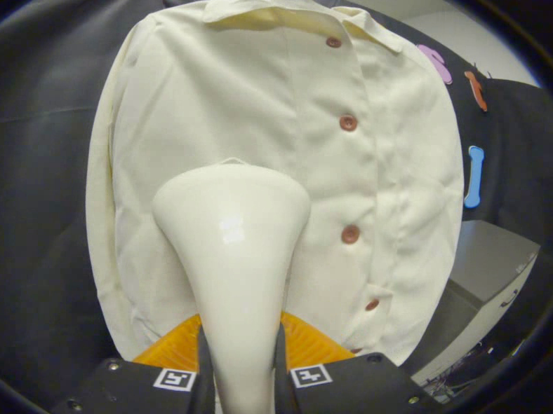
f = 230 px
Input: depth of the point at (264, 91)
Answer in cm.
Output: 14.7 cm.
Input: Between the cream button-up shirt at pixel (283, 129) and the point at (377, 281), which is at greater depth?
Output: The point at (377, 281).
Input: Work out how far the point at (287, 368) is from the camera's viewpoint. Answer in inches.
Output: 2.7 in.
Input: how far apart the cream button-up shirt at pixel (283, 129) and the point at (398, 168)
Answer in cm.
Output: 10.4 cm.
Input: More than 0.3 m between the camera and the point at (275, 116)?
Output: No.
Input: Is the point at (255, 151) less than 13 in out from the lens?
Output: Yes.
